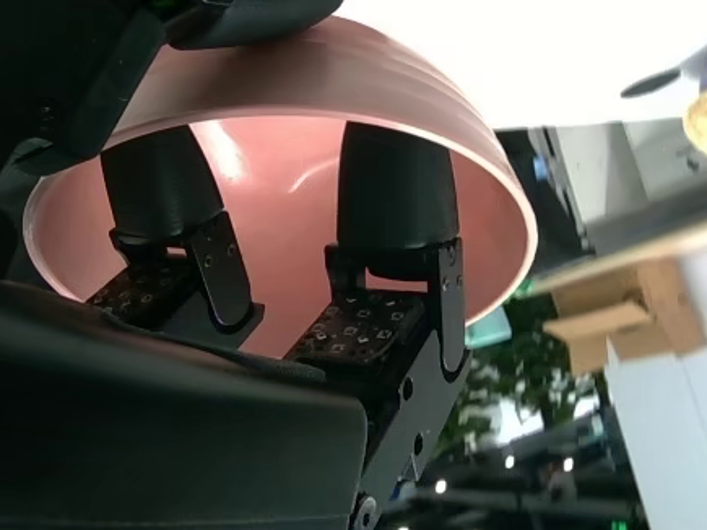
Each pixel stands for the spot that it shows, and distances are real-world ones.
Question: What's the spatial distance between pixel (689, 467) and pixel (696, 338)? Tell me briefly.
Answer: Close to 0.44 m.

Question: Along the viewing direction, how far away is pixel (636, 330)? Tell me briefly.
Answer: Around 1.92 m.

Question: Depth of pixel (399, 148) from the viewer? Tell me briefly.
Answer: Around 0.11 m.

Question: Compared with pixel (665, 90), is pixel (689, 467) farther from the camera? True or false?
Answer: True.

